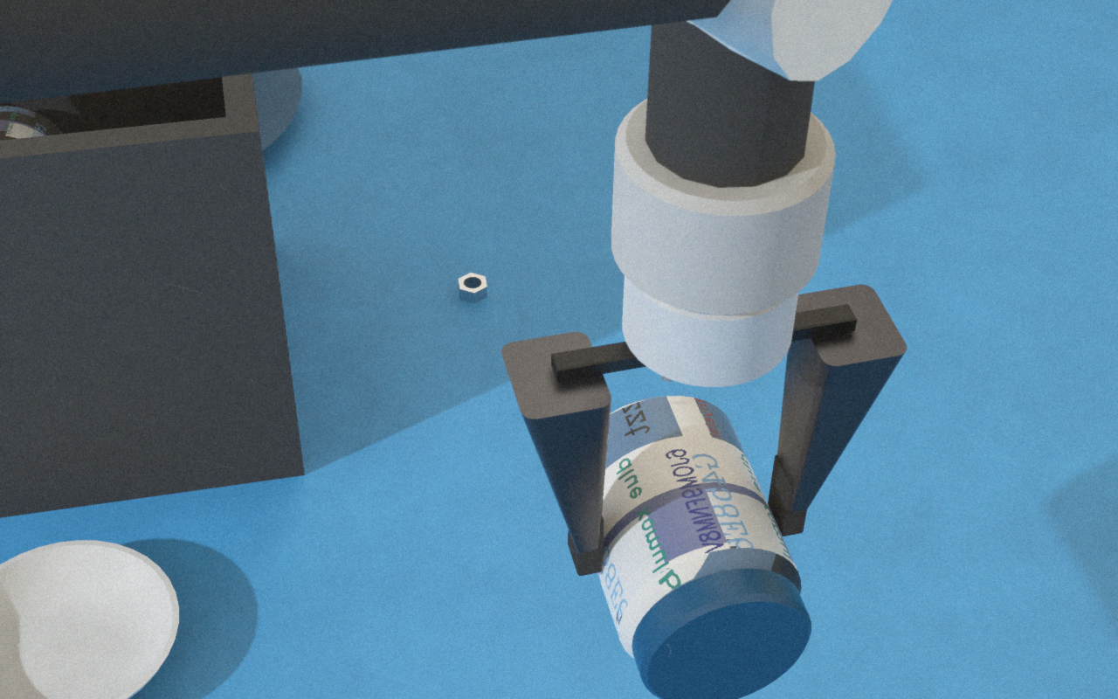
<question>How far are the jar at (695, 556) and the nut at (470, 292) from each other? Tell me briefly.</question>
<answer>Roughly 16.4 inches.</answer>
<question>What distance separates the spot at (108, 694) from the camera? Answer in a sentence.</question>
<answer>I'd estimate 29.3 inches.</answer>
<question>depth of the spot at (154, 118)
Tell me briefly.</question>
<answer>Looks like 35.7 inches.</answer>
<question>Roughly how much farther back than the spot at (299, 39) is the spot at (29, 391)? Answer in a sentence.</question>
<answer>It's 18.7 inches deeper.</answer>
<question>farther from camera: the jar at (695, 556) or the nut at (470, 292)? Answer in a sentence.</question>
<answer>The nut is the more distant one.</answer>
<question>What distance is the spot at (739, 321) from the camera at? Answer in a sentence.</question>
<answer>I'd estimate 19.3 inches.</answer>
<question>Estimate the distance from the camera to the spot at (174, 138). Answer in a sentence.</question>
<answer>That's 27.5 inches.</answer>
<question>Taking 7 inches as the threshold, is the spot at (797, 58) beyond it from the camera? Return a boolean.</question>
<answer>True</answer>
